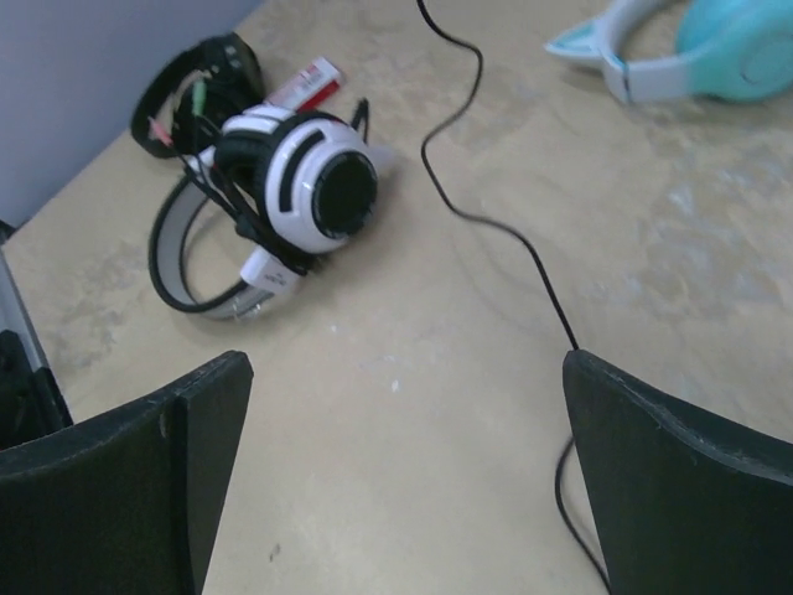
Question: Which sideways nudge to the black headset seen at (221,56) is the risky one with the teal cat-ear headset seen at (753,44) nearby, left or right from the camera's view?
Answer: right

Question: Which way, left or right in the camera's view, would the teal cat-ear headset seen at (753,44) move if kicked on the side turned toward the black headset seen at (221,56)?
Answer: right

Question: To drag a selection box from the center of the teal cat-ear headset seen at (753,44) to the center of the white-and-black headset seen at (301,161) in top-origin pixel coordinates, would the y displacement be negative or positive?
Answer: positive

